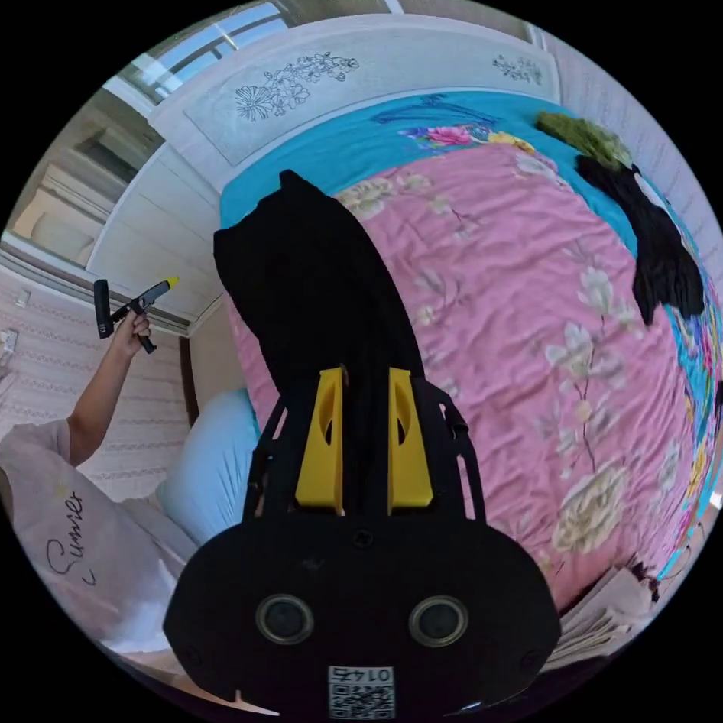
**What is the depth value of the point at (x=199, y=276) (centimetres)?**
116.0 cm

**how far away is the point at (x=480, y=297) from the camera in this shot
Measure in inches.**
12.8 in

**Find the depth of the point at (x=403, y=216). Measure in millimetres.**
404 mm

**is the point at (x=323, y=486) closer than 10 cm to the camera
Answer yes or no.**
Yes

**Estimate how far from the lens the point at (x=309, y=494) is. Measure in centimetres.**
5.9 cm

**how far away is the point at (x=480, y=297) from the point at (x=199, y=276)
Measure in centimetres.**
160.8 cm

